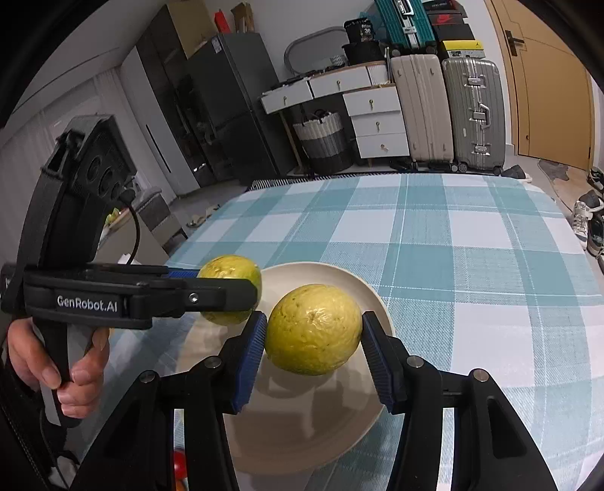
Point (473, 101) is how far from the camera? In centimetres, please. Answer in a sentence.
The camera sees point (473, 101) at a depth of 81.0 cm.
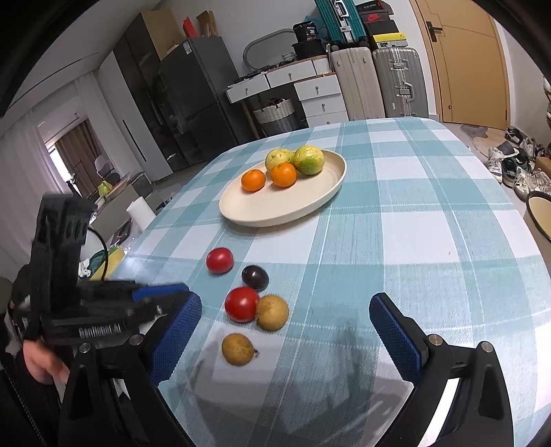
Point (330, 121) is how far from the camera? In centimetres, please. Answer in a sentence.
The camera sees point (330, 121) at a depth of 149.4 cm.
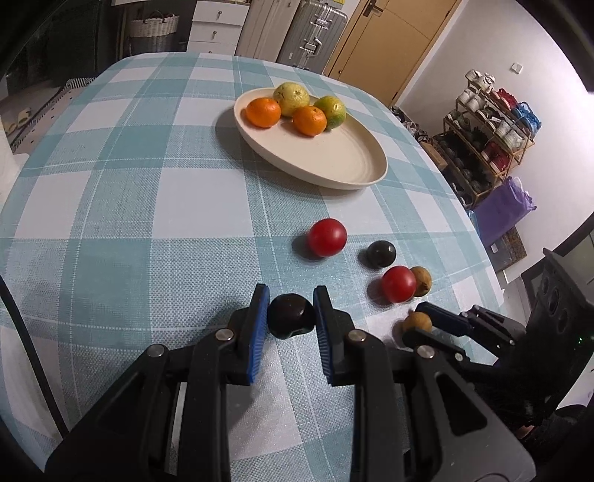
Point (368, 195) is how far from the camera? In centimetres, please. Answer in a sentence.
The camera sees point (368, 195) at a depth of 25.4 cm.
